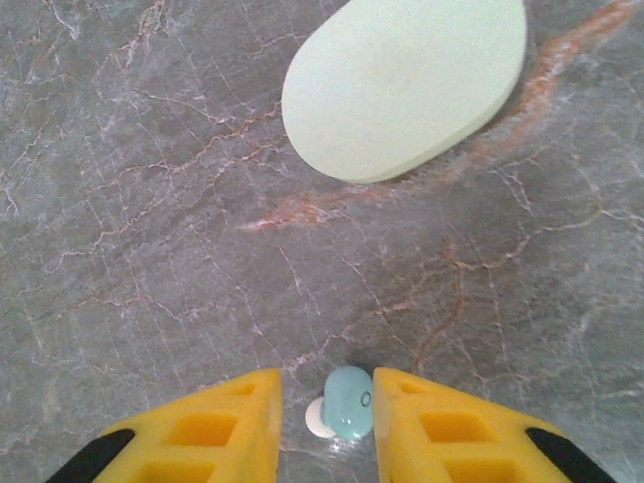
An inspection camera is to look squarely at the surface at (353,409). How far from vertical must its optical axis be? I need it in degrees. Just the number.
23
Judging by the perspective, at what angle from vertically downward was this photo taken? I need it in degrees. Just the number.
24
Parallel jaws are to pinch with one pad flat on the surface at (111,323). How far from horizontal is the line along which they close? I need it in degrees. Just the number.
90
